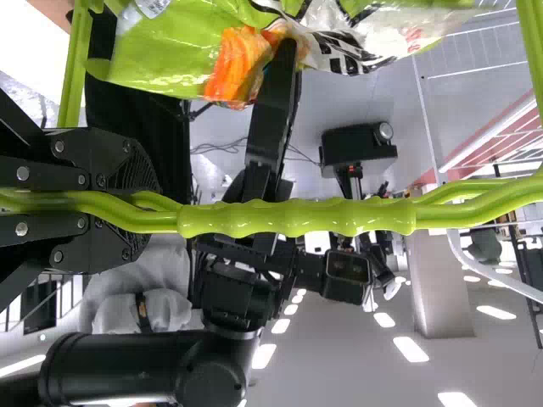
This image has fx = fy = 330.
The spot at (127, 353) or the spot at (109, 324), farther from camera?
The spot at (109, 324).

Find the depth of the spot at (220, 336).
Roughly 35.2 centimetres.

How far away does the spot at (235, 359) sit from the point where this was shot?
Roughly 34.5 centimetres.

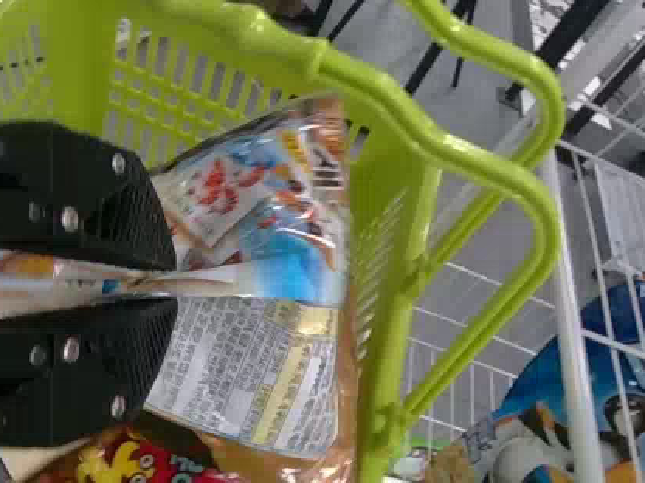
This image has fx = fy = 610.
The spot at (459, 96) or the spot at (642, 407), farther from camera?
The spot at (459, 96).

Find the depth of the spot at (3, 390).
Roughly 12.5 centimetres.

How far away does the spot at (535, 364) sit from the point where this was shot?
Roughly 49.5 centimetres.

